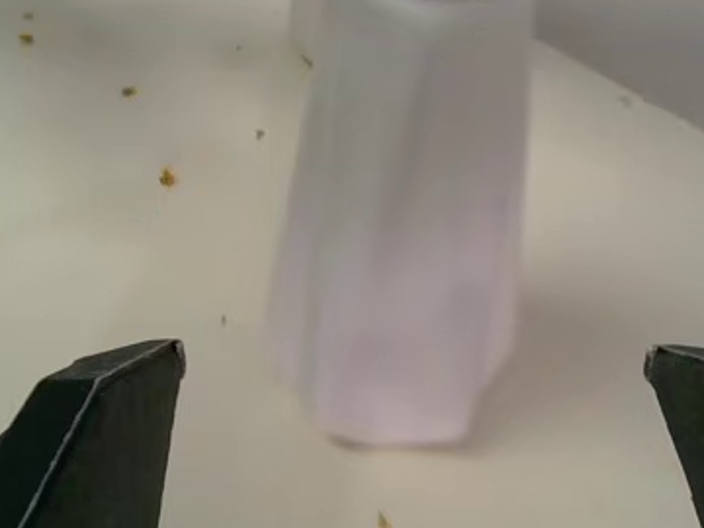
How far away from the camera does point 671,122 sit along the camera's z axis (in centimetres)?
37.2

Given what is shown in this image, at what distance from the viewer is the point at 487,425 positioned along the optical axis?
0.252 m

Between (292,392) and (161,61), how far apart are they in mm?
194

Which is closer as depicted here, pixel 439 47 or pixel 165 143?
pixel 439 47

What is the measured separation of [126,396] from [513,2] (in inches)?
4.33

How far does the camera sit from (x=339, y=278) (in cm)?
19.7

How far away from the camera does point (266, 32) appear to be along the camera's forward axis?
390mm

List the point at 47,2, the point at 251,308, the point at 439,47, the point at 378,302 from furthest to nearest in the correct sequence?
the point at 47,2, the point at 251,308, the point at 378,302, the point at 439,47

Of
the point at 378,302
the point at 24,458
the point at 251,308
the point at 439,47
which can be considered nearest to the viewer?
the point at 24,458

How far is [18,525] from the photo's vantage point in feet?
0.195

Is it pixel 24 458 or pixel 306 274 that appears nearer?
pixel 24 458

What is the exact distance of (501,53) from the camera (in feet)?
0.504

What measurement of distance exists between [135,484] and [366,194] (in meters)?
0.104

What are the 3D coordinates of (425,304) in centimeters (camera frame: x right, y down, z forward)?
(1.8, 1.0, 19.1)

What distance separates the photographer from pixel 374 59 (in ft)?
0.513

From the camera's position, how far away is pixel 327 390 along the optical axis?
0.228m

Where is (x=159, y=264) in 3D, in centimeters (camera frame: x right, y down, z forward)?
(-7.1, 0.0, 28.6)

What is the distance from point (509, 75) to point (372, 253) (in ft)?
0.172

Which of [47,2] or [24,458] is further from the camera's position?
[47,2]

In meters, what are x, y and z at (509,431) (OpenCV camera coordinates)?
(0.052, 0.054, 0.251)

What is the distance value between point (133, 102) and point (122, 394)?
293mm

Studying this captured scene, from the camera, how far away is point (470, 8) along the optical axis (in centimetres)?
14.7

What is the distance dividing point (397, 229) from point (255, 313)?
10.9 cm
